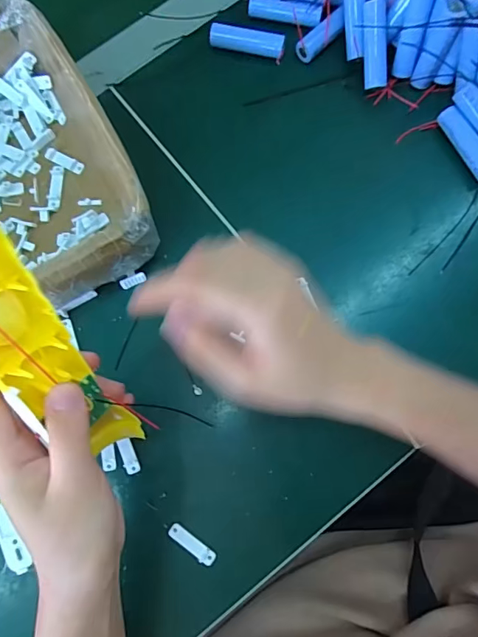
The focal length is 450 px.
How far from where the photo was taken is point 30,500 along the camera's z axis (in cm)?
22.1

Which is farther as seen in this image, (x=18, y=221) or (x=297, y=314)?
(x=18, y=221)

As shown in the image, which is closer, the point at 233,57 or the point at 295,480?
the point at 295,480

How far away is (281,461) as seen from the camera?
1.101ft

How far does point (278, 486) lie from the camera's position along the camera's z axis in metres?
0.333

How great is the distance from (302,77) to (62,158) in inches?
8.69

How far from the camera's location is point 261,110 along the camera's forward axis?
0.401 m

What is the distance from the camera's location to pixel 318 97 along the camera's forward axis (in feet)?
1.320

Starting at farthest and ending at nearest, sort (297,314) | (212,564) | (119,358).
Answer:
(119,358)
(212,564)
(297,314)

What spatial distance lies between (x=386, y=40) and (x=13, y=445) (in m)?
0.410

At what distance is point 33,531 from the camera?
0.729 feet

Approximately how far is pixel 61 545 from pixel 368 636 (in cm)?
23.6

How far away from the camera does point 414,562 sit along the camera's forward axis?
1.137 ft

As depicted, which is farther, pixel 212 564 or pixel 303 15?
pixel 303 15

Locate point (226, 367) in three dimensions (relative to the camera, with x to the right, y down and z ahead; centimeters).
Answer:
(-0.7, 2.5, 23.4)

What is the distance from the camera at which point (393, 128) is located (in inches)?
15.32

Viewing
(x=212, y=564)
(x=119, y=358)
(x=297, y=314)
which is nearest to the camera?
(x=297, y=314)

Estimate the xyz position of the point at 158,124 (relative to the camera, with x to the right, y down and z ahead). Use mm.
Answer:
(-70, -171, 396)

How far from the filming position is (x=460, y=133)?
1.206 ft

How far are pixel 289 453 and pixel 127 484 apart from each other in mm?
123

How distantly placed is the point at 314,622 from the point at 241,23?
19.94 inches

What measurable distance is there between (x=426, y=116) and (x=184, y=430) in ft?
1.072

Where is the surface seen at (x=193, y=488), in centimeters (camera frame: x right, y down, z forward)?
(-3.4, 12.6, 33.5)
